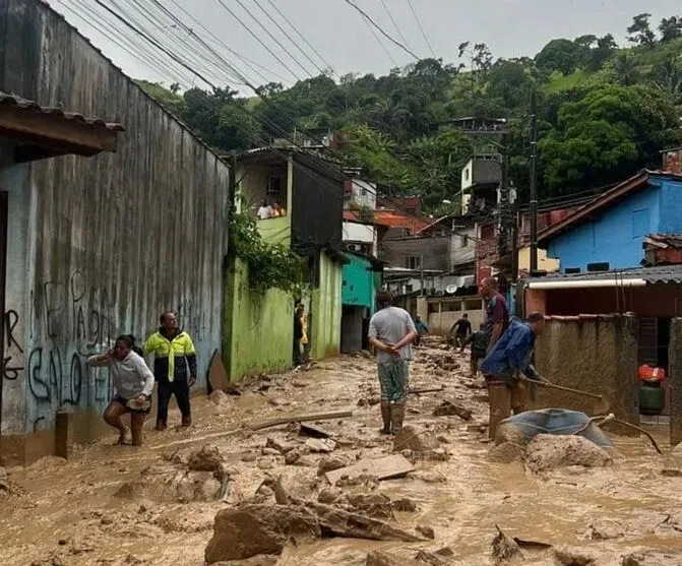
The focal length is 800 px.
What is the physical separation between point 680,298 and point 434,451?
318 inches

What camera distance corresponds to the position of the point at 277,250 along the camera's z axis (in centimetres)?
1848

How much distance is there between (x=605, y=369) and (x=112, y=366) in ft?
20.0

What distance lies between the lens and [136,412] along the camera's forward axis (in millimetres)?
9297

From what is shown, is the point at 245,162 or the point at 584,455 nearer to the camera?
the point at 584,455

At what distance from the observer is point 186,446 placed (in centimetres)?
955

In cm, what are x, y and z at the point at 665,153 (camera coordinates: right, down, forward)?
(1359, -541, 3350)

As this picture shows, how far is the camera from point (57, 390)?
28.5 feet

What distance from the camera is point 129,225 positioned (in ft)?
36.4

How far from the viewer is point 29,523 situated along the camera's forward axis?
5973 millimetres

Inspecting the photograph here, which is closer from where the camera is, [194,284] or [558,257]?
[194,284]

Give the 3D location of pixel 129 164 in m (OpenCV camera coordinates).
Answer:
(-2.93, -1.65, 11.09)

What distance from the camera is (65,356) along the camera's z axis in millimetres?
8938

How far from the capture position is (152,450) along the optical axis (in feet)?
30.3

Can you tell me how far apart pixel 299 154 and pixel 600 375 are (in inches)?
762

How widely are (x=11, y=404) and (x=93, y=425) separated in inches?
81.2

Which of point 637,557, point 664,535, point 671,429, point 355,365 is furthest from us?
point 355,365

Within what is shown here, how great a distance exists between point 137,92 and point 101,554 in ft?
25.7

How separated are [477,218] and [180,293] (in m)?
38.7

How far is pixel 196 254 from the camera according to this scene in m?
14.6

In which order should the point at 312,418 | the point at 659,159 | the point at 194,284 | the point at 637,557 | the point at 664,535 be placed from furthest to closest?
the point at 659,159 → the point at 194,284 → the point at 312,418 → the point at 664,535 → the point at 637,557

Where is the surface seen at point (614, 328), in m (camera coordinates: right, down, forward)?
(3.44, 0.58, 10.06)
